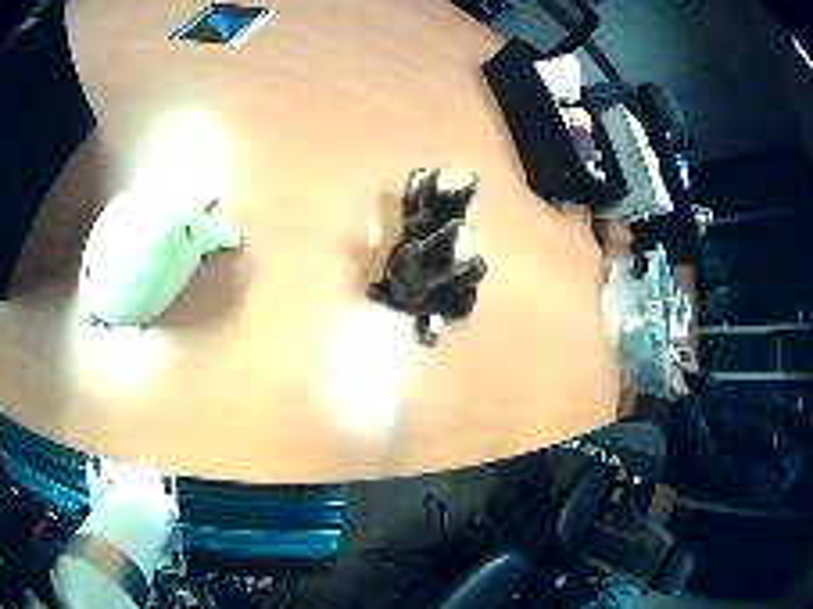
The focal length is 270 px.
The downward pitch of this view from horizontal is 60 deg.
